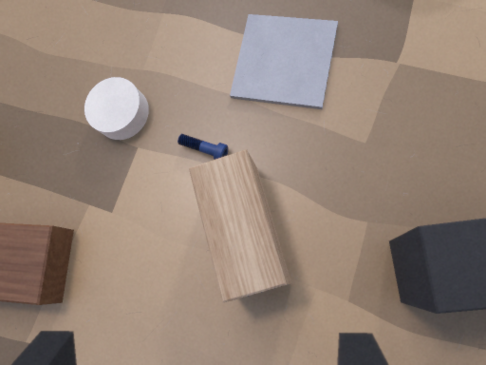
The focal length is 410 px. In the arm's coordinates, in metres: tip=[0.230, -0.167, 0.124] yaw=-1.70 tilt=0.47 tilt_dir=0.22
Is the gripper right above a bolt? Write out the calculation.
Bolt: at (203, 146)
Spot straight below the gripper: (265, 317)
Offset right in the image ≈ -0.039 m
Offset up in the image ≈ 0.108 m
Image right, in the arm's axes = (cos(yaw), sin(yaw)) = (cos(-1.70), sin(-1.70)) = (-0.129, -0.992)
Image up, in the arm's axes = (-sin(yaw), cos(yaw)) = (0.992, -0.129)
Move = offset right · image right + offset up · image up = -0.039 · (-0.129, -0.992) + 0.108 · (0.992, -0.129) = (0.112, 0.025) m
Target = tip + move = (0.230, -0.167) + (0.112, 0.025) = (0.342, -0.142) m
Length of the move = √(0.112² + 0.025²) = 0.115 m
Lined up (within 0.02 m)? 0.115 ≥ 0.02, so no
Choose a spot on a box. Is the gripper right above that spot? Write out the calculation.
Box: at (442, 266)
Spot straight below the gripper: (265, 317)
Offset right in the image ≈ 0.084 m
Offset up in the image ≈ 0.028 m
Image right, in the arm's axes = (cos(yaw), sin(yaw)) = (cos(-1.70), sin(-1.70)) = (-0.129, -0.992)
Image up, in the arm's axes = (-sin(yaw), cos(yaw)) = (0.992, -0.129)
Move = offset right · image right + offset up · image up = 0.084 · (-0.129, -0.992) + 0.028 · (0.992, -0.129) = (0.017, -0.087) m
Target = tip + move = (0.230, -0.167) + (0.017, -0.087) = (0.247, -0.254) m
Length of the move = √(0.017² + (-0.087)²) = 0.089 m
Lined up (within 0.02 m)? 0.089 ≥ 0.02, so no
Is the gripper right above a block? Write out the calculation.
Block: at (33, 262)
Spot straight below the gripper: (265, 317)
Offset right in the image ≈ -0.143 m
Offset up in the image ≈ 0.032 m
Image right, in the arm's axes = (cos(yaw), sin(yaw)) = (cos(-1.70), sin(-1.70)) = (-0.129, -0.992)
Image up, in the arm's axes = (-sin(yaw), cos(yaw)) = (0.992, -0.129)
Move = offset right · image right + offset up · image up = -0.143 · (-0.129, -0.992) + 0.032 · (0.992, -0.129) = (0.050, 0.138) m
Target = tip + move = (0.230, -0.167) + (0.050, 0.138) = (0.280, -0.029) m
Length of the move = √(0.050² + 0.138²) = 0.147 m
Lined up (within 0.02 m)? 0.147 ≥ 0.02, so no
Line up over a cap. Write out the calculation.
Cap: at (116, 108)
Spot straight below the gripper: (265, 317)
Offset right in the image ≈ -0.100 m
Offset up in the image ≈ 0.136 m
Image right, in the arm's axes = (cos(yaw), sin(yaw)) = (cos(-1.70), sin(-1.70)) = (-0.129, -0.992)
Image up, in the arm's axes = (-sin(yaw), cos(yaw)) = (0.992, -0.129)
Move = offset right · image right + offset up · image up = -0.100 · (-0.129, -0.992) + 0.136 · (0.992, -0.129) = (0.148, 0.082) m
Target = tip + move = (0.230, -0.167) + (0.148, 0.082) = (0.378, -0.085) m
Length of the move = √(0.148² + 0.082²) = 0.169 m
Lined up to begin with (within 0.02 m)? 0.169 ≥ 0.02, so no
